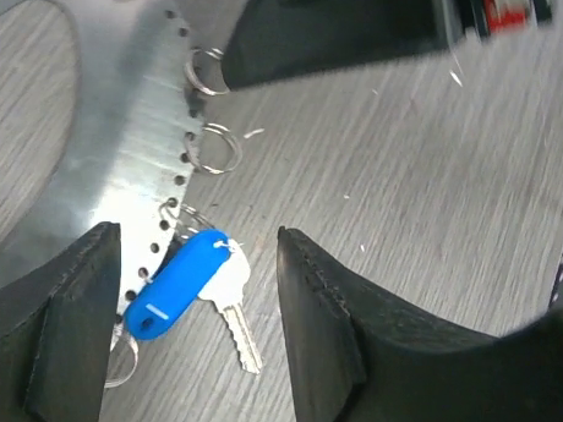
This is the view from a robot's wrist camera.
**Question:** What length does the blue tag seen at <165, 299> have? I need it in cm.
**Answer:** 4.9 centimeters

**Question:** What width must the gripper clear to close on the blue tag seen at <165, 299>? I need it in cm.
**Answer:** 1.6 centimeters

